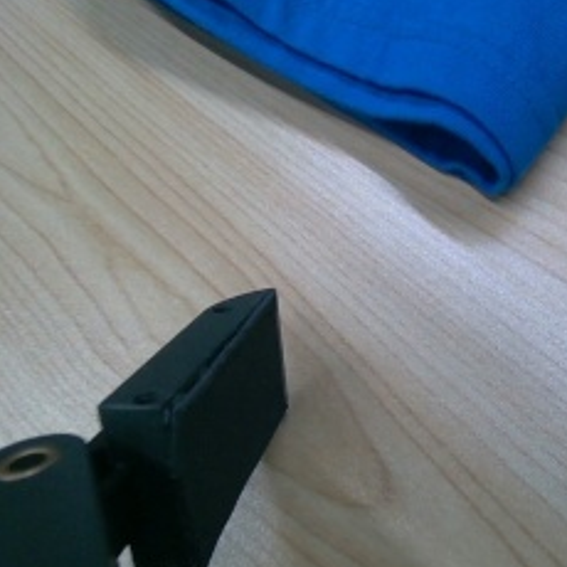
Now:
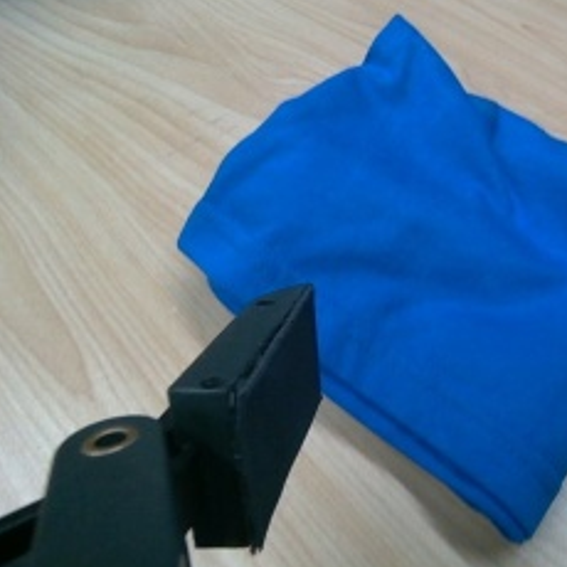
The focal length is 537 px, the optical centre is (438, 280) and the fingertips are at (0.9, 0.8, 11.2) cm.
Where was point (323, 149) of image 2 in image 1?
out of view
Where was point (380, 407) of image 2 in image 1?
[318, 58]
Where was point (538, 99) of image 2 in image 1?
out of view
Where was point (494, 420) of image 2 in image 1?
[460, 38]
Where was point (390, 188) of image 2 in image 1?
out of view
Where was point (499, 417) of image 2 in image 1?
[467, 34]
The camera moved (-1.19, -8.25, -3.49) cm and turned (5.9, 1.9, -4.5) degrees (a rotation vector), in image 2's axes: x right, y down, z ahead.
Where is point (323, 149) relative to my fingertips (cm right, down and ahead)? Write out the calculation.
Match in image 1: out of view, so can't triangulate
Depth by eye ≈ 19.9 cm
Right of the camera = (x − centre x) × depth ÷ focal length = (323 − 438) × 19.9 ÷ 537 = -4.3 cm
Down from the camera = (y − centre y) × depth ÷ focal length = (149 − 280) × 19.9 ÷ 537 = -4.9 cm
From the fingertips = (right, down, depth) − fingertips = (-4.3, -4.9, 19.9) − (0.9, 0.8, 11.2) = (-5.2, -5.7, 8.7) cm
Would closing now pinch that exact spot? no
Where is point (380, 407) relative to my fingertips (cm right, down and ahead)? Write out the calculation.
Match in image 1: (318, 58)
Lens distortion: small
Corrected for the turn = (318, 58) rotated by (-5.9, -1.9, 4.5) degrees = (319, 110)
Shift in y = 110 − 407 = -297 px
Pixels from centre = 110 − 280 = -170 px
Depth = (focal length × move down − pixels from centre × move ahead) ÷ shift = (537 × (-8.25) − (-170) × (-3.49)) ÷ (-297) = (-4430.25 − 593.3) ÷ (-297) = -5023.55 ÷ (-297) = 16.9 cm
Right of the camera = (x − centre x) × depth ÷ focal length = (380 − 438) × 16.9 ÷ 537 = -1.8 cm
Down from the camera = (y − centre y) × depth ÷ focal length = (407 − 280) × 16.9 ÷ 537 = 4.0 cm
From the fingertips = (right, down, depth) − fingertips = (-1.8, 4.0, 16.9) − (0.9, 0.8, 11.2) = (-2.7, 3.2, 5.7) cm
Would closing now pinch that exact spot? no
